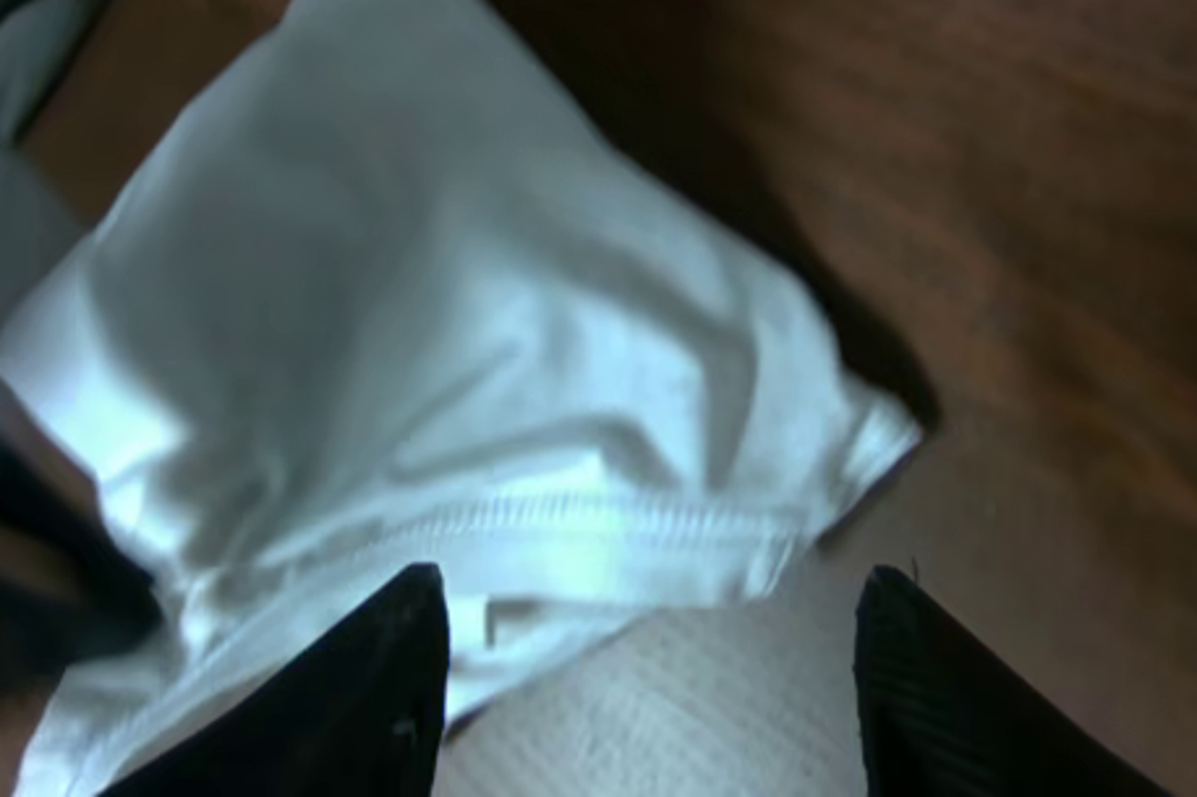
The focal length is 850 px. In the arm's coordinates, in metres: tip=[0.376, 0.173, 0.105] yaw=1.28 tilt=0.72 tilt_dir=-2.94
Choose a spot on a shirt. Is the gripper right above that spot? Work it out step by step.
Shirt: pixel (429, 354)
Where the gripper would land: (842, 556)
Error right in the image ≈ -0.103 m
Error up in the image ≈ 0.050 m
Image right, in the arm's axes = (cos(yaw), sin(yaw)) = (cos(1.28), sin(1.28)) = (0.287, 0.958)
Image up, in the arm's axes = (-sin(yaw), cos(yaw)) = (-0.958, 0.287)
Move = error right × image right + error up × image up = -0.103 × (0.287, 0.958) + 0.050 × (-0.958, 0.287) = (-0.077, -0.084) m
Target = tip + move = (0.376, 0.173) + (-0.077, -0.084) = (0.299, 0.089) m
Distance to move = √((-0.077)² + (-0.084)²) = 0.114 m
Lined up (within 0.02 m)? 0.114 ≥ 0.02, so no
